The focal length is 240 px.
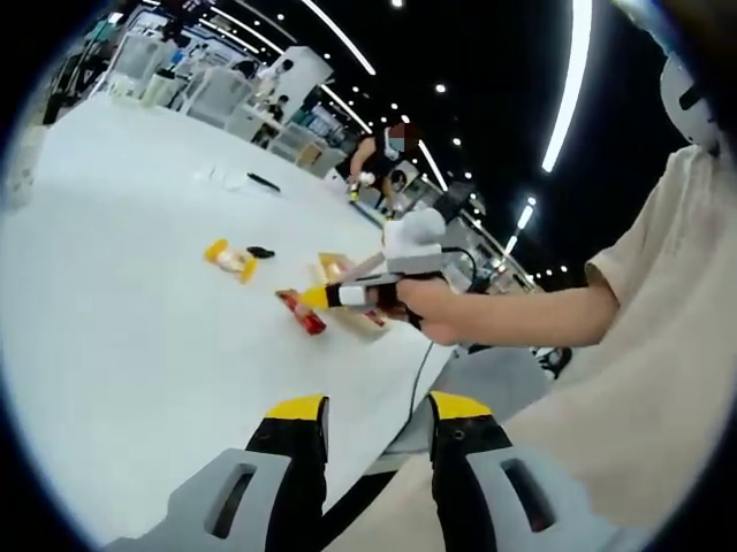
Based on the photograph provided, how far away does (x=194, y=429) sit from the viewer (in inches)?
5.02

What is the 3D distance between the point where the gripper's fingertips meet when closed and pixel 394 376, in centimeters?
30.2

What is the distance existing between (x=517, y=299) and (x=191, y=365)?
346 mm

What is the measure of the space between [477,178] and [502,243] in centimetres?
153.1

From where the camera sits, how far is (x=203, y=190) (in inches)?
14.70

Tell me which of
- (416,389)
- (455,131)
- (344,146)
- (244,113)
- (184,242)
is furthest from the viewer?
(344,146)

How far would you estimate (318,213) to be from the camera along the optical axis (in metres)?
0.80

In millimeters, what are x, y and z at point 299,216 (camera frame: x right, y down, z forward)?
(-204, -181, 645)

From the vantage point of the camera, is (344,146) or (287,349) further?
(344,146)

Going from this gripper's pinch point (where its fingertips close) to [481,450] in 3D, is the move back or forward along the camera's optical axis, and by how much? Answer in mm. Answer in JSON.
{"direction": "back", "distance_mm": 66}

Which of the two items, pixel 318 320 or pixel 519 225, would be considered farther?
pixel 519 225

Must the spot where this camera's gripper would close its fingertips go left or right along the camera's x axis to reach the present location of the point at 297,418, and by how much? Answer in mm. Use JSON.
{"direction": "left", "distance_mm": 26}

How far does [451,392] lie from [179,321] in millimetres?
515

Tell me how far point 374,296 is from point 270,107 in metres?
4.64

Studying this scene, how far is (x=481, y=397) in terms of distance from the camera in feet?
1.39

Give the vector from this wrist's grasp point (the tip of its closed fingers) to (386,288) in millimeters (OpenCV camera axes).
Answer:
(18, -43, 156)

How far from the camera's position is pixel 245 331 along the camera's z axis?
249 mm

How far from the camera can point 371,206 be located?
1.97 metres

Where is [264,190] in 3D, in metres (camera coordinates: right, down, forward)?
(-0.304, -0.255, 0.602)

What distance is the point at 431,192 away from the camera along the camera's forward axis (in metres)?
5.17

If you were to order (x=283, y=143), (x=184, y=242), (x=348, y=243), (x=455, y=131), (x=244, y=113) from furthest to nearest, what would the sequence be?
(x=455, y=131) > (x=283, y=143) > (x=244, y=113) > (x=348, y=243) > (x=184, y=242)

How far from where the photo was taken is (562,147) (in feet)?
5.18

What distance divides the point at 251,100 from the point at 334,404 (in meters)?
4.24

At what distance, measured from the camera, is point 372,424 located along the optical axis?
278 mm

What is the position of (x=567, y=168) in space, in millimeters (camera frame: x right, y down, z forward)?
(2544, -1484, 2184)

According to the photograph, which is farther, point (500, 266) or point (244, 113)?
point (500, 266)

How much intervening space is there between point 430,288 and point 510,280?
5.20 metres
